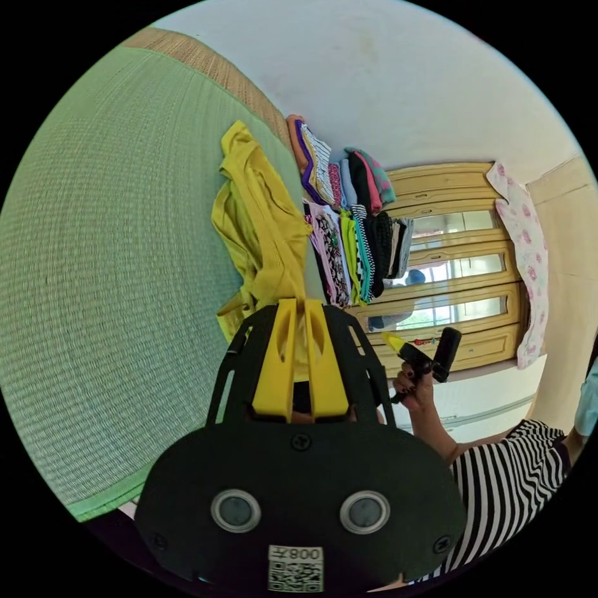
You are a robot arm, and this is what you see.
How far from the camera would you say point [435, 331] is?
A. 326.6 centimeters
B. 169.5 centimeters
B
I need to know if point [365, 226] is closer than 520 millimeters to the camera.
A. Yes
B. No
B
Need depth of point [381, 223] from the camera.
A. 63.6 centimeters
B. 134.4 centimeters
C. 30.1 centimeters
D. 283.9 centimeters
B
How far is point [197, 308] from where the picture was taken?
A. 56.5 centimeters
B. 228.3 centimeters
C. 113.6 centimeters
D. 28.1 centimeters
D
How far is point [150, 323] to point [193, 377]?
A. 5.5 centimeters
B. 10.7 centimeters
B
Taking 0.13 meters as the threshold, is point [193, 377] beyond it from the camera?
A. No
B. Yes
B
